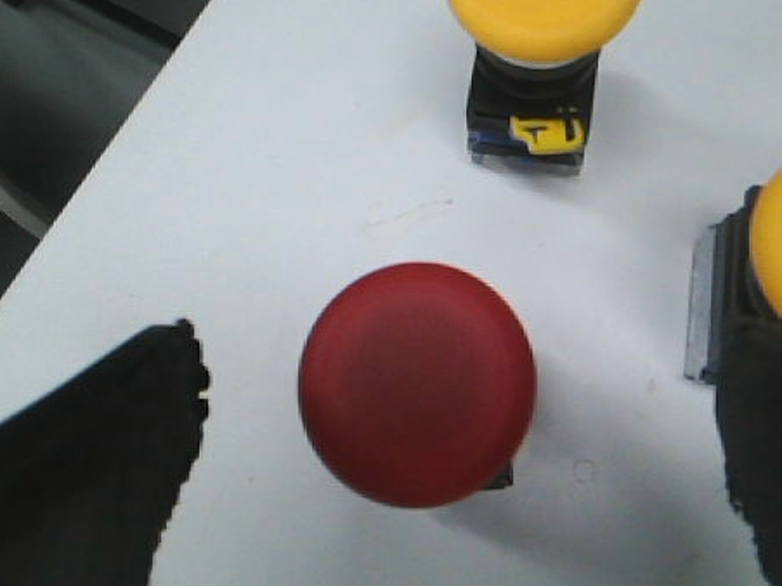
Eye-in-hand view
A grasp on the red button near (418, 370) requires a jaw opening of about 4 cm.
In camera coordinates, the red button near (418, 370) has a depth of 14 cm.
